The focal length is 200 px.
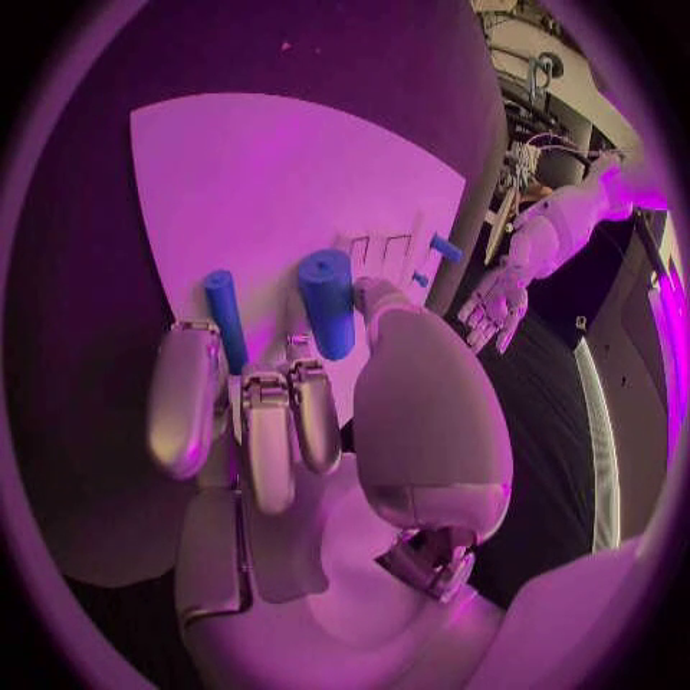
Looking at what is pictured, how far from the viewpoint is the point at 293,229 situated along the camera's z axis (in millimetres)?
101

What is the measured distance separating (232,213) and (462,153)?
311 millimetres

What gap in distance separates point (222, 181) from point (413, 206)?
0.174m

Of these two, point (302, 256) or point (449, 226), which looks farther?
point (449, 226)

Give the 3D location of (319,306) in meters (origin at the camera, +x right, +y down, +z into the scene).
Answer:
(-0.013, -0.018, 0.114)

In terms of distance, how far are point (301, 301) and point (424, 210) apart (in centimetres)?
17.0

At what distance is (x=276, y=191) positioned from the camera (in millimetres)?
83

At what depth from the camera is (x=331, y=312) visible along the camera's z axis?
0.117 m

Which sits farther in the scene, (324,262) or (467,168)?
(467,168)

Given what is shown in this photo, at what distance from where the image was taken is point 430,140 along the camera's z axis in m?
0.141

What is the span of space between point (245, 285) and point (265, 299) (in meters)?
0.016

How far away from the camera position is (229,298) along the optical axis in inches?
3.07

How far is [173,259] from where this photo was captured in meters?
0.062

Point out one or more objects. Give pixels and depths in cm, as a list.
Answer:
- cylinder (327,302): 11.2 cm
- thinner blue rod (223,321): 8.1 cm

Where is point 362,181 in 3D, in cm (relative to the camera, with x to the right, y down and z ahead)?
(1.5, -9.1, 11.7)

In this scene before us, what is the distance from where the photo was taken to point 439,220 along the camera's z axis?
0.747 feet

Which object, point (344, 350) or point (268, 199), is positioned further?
point (344, 350)

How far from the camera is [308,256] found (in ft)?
0.382
